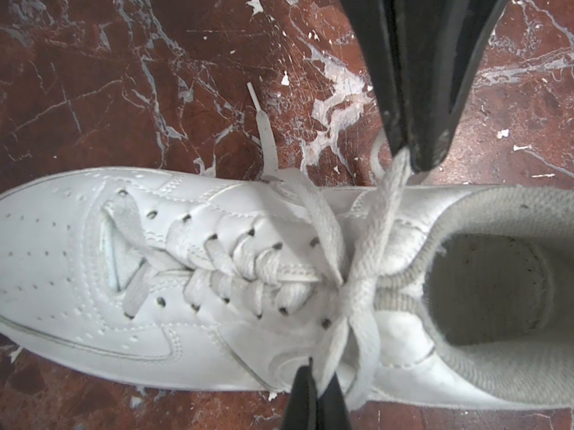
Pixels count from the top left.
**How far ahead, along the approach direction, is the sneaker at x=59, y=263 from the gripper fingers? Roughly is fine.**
4cm

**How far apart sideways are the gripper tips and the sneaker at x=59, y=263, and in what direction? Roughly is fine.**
left by 10cm

